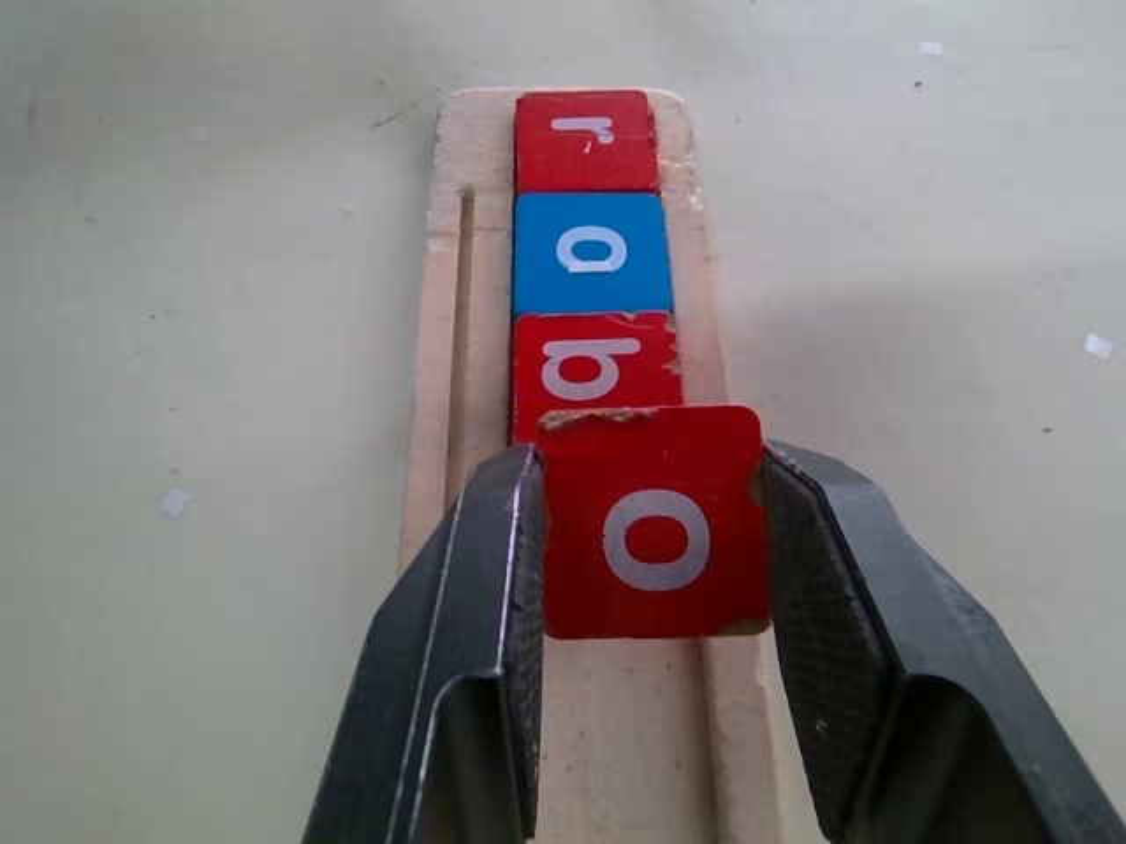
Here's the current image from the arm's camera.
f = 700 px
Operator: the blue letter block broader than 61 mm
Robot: no
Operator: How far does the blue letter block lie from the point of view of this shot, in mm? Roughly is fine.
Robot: ~146 mm
